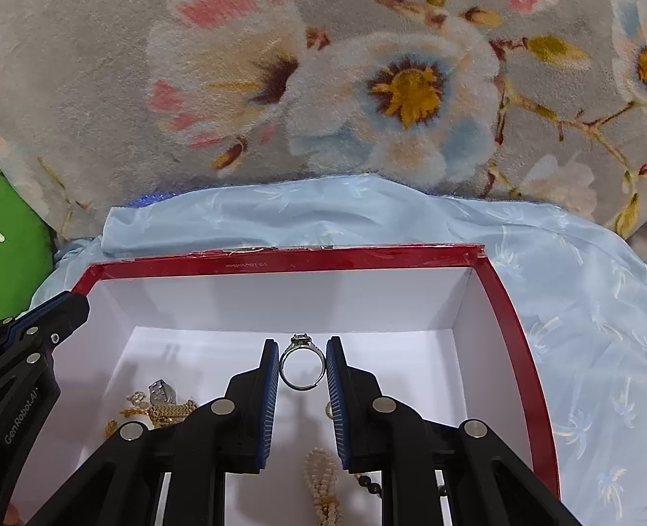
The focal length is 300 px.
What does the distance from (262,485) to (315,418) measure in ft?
0.203

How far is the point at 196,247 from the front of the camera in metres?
0.313

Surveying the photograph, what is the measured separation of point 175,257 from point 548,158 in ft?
1.260

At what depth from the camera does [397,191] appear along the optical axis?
0.278m

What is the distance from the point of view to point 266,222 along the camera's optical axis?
0.995 ft

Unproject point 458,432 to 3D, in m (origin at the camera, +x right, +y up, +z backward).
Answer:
(0.036, -0.043, -0.064)

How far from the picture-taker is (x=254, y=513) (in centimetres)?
14.2

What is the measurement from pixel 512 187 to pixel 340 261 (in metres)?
0.252

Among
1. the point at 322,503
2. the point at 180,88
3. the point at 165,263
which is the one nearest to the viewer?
the point at 322,503

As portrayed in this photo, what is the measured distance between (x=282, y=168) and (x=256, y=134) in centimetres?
5.1

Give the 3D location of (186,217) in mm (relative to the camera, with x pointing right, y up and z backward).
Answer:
(-157, 54, -321)

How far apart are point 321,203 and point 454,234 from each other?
5.10 inches

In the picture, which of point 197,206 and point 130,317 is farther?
point 197,206

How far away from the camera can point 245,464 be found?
6.0cm

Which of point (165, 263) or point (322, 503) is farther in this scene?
point (165, 263)

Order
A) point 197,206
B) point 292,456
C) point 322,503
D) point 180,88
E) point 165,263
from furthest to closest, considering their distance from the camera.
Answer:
point 197,206 → point 180,88 → point 165,263 → point 292,456 → point 322,503

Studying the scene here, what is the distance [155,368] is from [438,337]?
0.251 m

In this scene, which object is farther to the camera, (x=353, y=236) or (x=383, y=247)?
(x=353, y=236)

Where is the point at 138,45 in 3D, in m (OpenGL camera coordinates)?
(-0.169, 0.210, -0.189)

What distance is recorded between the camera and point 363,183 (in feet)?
0.958

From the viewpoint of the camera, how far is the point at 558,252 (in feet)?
0.761

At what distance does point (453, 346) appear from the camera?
8.76 inches

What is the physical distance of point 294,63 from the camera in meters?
0.221
